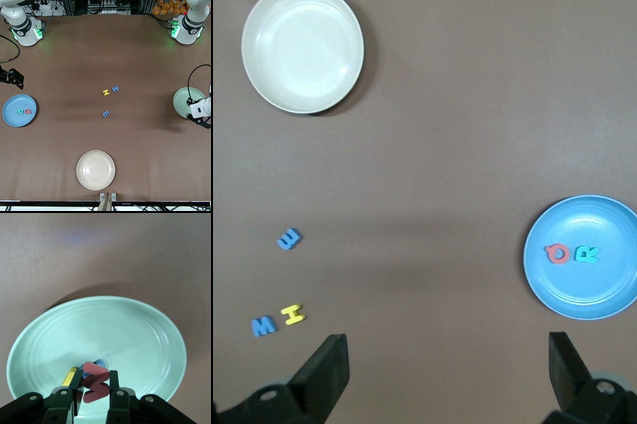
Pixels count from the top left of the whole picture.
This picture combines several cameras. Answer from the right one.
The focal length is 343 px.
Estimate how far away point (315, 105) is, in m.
0.551
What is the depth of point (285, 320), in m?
0.602
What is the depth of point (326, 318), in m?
0.596
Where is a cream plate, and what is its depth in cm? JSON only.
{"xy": [277, 83], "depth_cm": 55.8}
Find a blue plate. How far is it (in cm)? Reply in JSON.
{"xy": [619, 296], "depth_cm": 54.0}
